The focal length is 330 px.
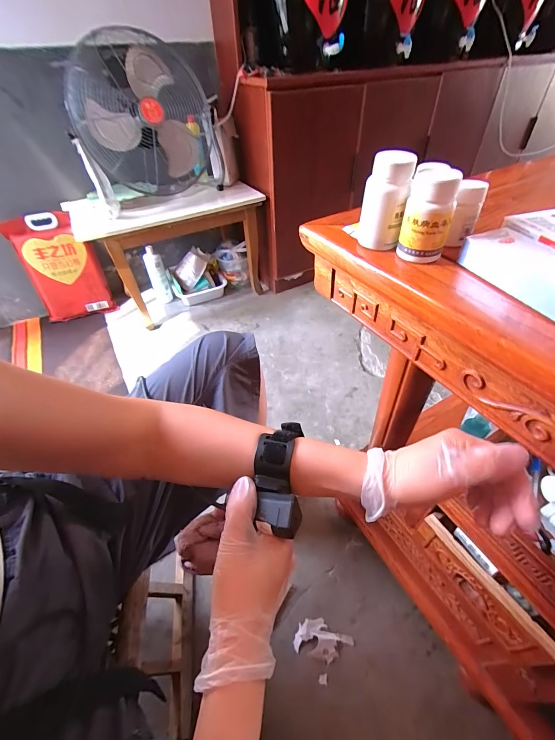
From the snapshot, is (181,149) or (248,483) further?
(181,149)

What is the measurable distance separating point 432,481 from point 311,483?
106mm

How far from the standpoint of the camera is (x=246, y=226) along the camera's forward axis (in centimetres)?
143.5

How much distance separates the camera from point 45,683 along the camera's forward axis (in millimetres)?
311

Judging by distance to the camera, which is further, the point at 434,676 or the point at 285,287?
the point at 285,287

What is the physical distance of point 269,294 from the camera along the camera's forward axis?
167.4 centimetres

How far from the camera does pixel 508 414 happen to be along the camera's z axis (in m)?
0.278

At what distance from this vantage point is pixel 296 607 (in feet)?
2.397

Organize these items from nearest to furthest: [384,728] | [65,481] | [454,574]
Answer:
[65,481] → [454,574] → [384,728]

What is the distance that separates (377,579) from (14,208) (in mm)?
1766

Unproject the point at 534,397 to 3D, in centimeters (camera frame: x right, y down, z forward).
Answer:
(19.9, 2.1, 25.3)

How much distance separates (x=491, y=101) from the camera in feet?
5.335

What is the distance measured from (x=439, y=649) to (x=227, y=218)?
1.460 m

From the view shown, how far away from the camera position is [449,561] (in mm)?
503

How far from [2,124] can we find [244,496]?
5.231 feet

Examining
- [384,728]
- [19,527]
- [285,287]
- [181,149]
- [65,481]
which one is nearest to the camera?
[19,527]

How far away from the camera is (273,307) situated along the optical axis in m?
1.602

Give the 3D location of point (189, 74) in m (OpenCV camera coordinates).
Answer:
(-0.300, -1.014, 1.131)

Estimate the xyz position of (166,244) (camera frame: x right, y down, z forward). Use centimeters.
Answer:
(-56.4, -64.0, 167.4)

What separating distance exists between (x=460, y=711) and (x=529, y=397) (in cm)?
72.5

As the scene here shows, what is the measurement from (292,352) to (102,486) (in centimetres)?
96.0

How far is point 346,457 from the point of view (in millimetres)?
302

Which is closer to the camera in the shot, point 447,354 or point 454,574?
point 447,354
